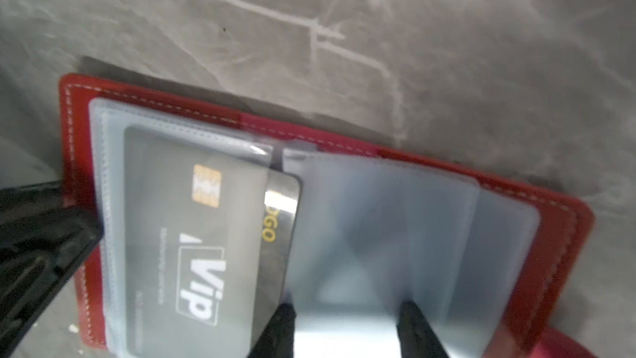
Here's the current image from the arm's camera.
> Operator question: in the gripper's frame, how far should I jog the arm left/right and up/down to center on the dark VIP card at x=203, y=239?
left: 0.045 m; up: 0.021 m
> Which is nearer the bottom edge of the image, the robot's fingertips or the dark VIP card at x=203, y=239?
the robot's fingertips
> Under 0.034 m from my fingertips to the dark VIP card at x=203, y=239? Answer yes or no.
no
